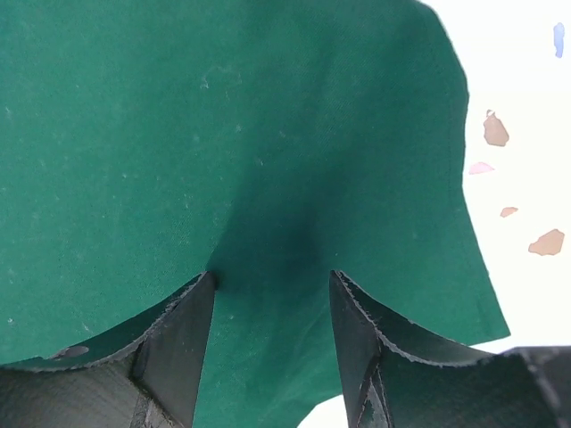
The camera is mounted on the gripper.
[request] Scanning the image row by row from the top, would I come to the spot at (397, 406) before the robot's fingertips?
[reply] no
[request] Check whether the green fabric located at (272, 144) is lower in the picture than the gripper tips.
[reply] no
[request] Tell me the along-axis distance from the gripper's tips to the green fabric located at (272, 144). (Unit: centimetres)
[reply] ~2.7 centimetres
